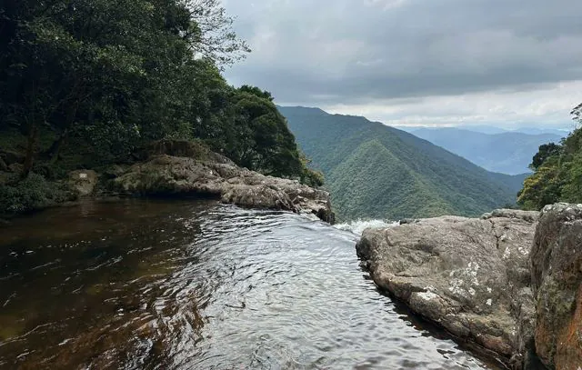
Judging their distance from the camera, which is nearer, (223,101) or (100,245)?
(100,245)

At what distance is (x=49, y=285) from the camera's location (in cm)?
949

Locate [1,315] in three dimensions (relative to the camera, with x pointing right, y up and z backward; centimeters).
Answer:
(-600, -271, -779)

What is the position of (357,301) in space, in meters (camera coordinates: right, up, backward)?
(1.63, -2.84, -9.19)

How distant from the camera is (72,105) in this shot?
2148 centimetres

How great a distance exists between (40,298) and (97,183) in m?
16.7

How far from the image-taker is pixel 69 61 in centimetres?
1766

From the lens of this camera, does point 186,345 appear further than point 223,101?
No

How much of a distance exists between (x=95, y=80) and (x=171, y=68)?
739 cm

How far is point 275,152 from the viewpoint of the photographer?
149 ft

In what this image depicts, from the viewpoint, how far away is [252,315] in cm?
819

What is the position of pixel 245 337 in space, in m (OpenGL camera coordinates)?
(-0.88, -2.92, -7.19)

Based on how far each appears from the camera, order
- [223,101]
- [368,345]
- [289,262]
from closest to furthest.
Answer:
[368,345], [289,262], [223,101]

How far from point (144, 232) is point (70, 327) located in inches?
314

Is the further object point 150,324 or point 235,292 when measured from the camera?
point 235,292

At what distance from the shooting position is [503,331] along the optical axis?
23.3 feet

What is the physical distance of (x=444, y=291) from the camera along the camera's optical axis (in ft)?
27.8

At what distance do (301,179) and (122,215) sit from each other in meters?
31.5

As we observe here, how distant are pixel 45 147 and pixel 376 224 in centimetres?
2596

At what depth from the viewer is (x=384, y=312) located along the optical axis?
8633mm

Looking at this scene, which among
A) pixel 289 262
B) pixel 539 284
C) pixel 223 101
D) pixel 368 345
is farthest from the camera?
pixel 223 101

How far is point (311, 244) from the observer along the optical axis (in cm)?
1427

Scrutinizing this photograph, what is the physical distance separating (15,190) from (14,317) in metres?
12.3
